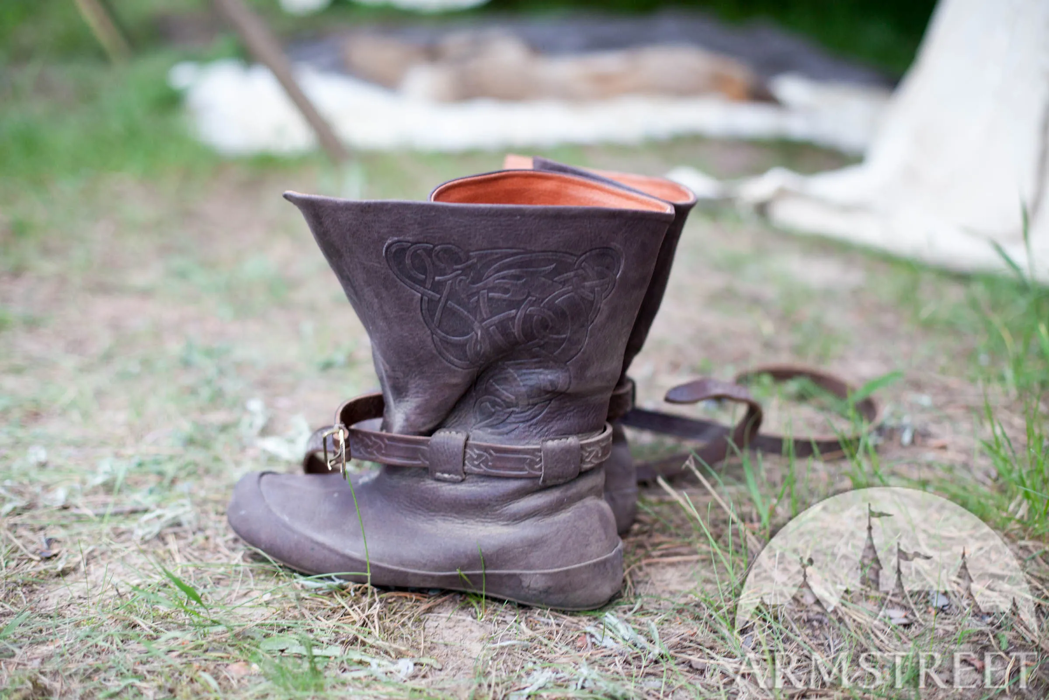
Query: So how long's the boot sole at 486,582?
[A] 25.1 inches
[B] 2.4 inches
[C] 11.4 inches
[D] 5.2 inches
Result: [C]
Query: Would the boot shaft at 496,297 make it through a 4 inches-wide passage?
[A] No
[B] Yes
Result: [A]
Query: Let me know the depth of the boot shaft at 496,297.
[A] 124.1 inches
[B] 58.8 inches
[C] 262.0 inches
[D] 27.8 inches
Result: [D]
